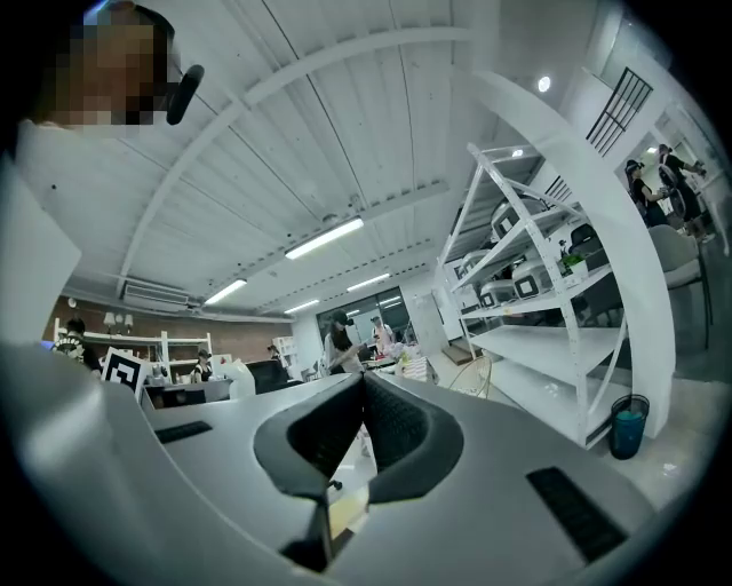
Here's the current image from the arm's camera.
dist pixel [336, 272] to pixel [421, 140]? Report lengths in meters. Reply in plain English. Answer: Approximately 3.40 metres.
How far away from the viewer does pixel [357, 283] sit? Report lengths in meters. Reply in plain English. Answer: That's 4.75 metres.
How much distance separates the camera from pixel [490, 261]? Report lengths in meters. Reply in plain English. Answer: About 1.22 metres.
How far off is pixel [427, 155] from pixel [470, 245]? Report lengths in meters. Reply in plain English. Answer: The distance is about 1.28 metres.
Guess how far pixel [421, 136] is from the lens. Report lengths in meters. Reply in plain English. Answer: 1.49 metres, roughly.
Pick the farther one: pixel [427, 155] or pixel [336, 272]. Reply in plain English. Answer: Probably pixel [336, 272].
How far does the camera sit from pixel [470, 245]? Report lengths in meters. Reply in plain English. Answer: Approximately 2.06 metres.
